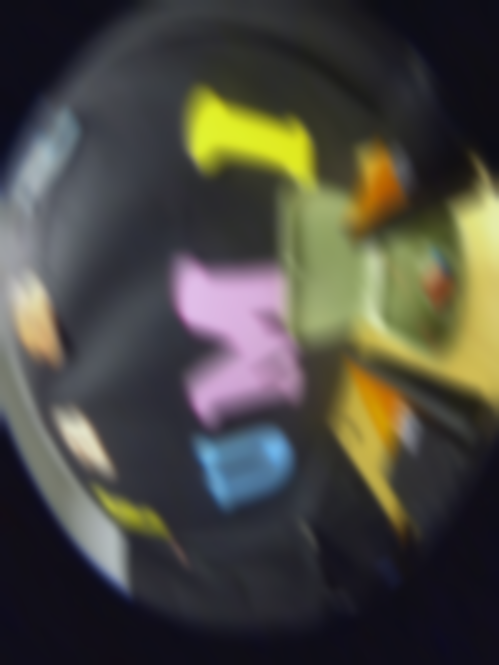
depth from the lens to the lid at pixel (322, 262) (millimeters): 240
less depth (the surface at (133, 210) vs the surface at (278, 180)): surface at (133, 210)
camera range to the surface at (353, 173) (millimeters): 421
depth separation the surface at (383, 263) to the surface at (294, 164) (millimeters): 67
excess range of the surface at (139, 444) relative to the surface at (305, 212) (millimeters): 222
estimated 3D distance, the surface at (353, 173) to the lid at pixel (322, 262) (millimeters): 440
